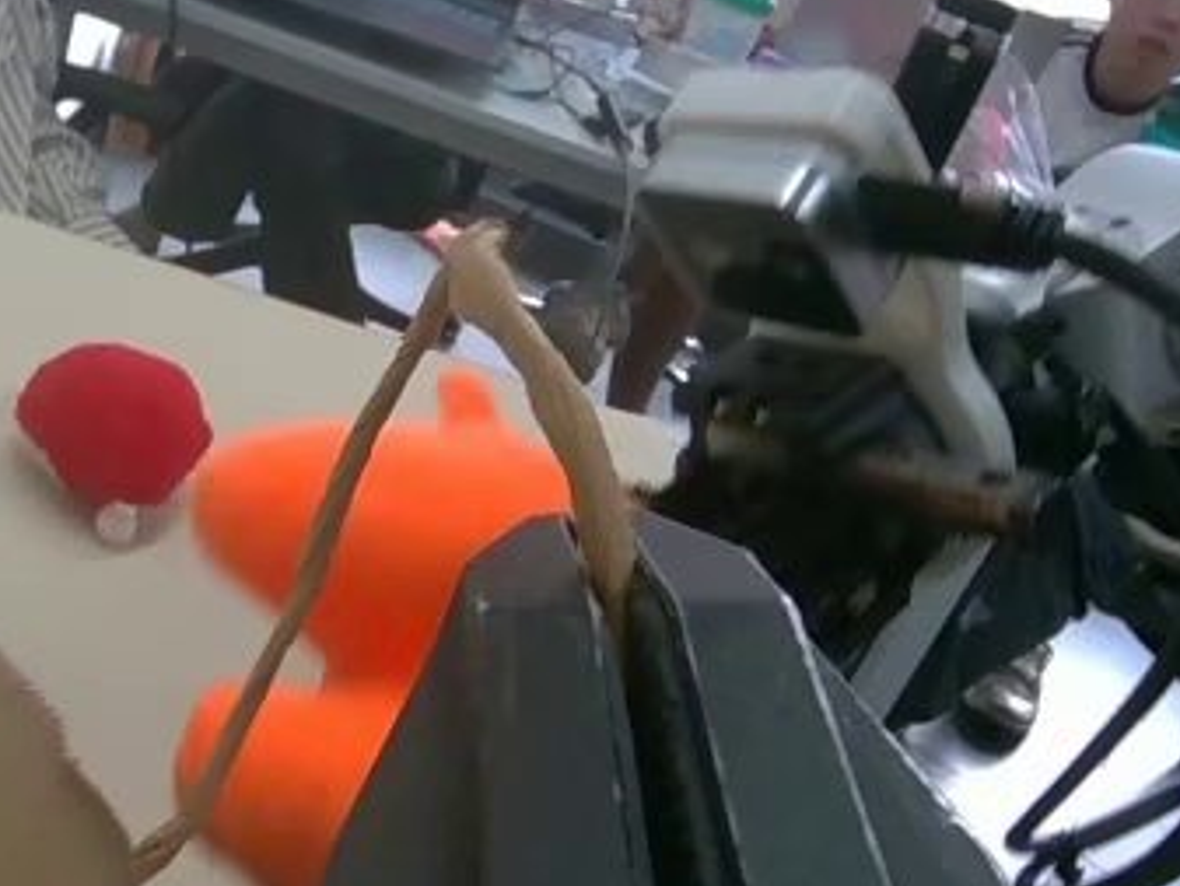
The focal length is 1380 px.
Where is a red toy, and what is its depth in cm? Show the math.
Position in the image: (120, 428)
Opposite edges: (61, 352), (175, 493)
Apparent size = √((175 - 61)² + (493 - 352)²) = 181 px
True size ≈ 6.5 cm
Distance from the camera = focal length × true size / apparent size = 1380 × 6.5 / 181 = 49.6 cm
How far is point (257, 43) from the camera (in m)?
0.97
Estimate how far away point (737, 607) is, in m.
0.08
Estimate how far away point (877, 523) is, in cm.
24.2
